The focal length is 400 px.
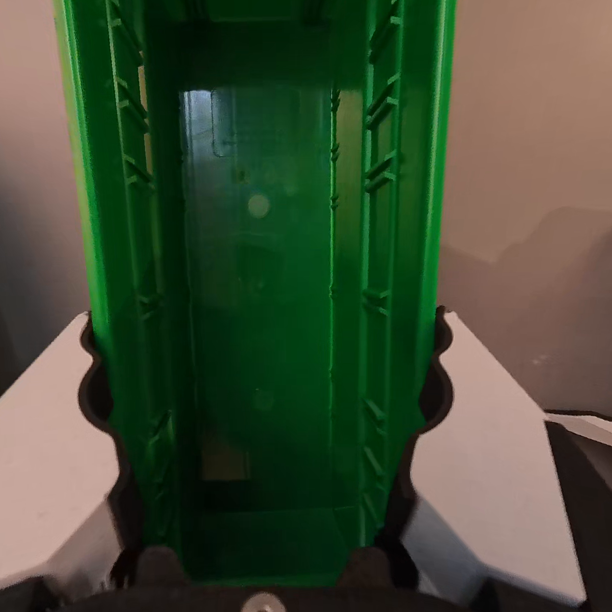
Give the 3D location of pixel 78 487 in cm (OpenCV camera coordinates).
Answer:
(-4.0, 3.2, 6.3)

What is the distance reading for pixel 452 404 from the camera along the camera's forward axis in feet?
0.294

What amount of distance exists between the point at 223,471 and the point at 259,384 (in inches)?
2.06

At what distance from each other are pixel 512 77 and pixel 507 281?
10.8 cm

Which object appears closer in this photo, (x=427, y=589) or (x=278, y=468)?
(x=427, y=589)

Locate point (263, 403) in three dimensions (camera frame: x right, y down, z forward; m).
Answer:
(-0.023, 0.052, 0.203)

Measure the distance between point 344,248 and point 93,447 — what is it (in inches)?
5.58

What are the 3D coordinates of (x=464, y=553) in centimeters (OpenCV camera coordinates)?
(2.4, 3.8, 5.9)

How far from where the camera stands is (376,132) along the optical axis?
15.7 centimetres

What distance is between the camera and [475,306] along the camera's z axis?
244mm

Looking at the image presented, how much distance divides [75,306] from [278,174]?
0.126 meters

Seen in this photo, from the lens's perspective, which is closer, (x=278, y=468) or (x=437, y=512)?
(x=437, y=512)

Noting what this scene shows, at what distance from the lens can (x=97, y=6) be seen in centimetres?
11.7

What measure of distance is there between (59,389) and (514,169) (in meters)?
0.250

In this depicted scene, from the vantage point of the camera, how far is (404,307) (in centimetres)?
13.4

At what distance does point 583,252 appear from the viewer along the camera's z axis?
254 mm

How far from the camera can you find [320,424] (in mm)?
208

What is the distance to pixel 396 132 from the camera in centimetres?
14.0

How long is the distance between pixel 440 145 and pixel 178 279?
0.116 metres

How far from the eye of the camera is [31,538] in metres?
0.054
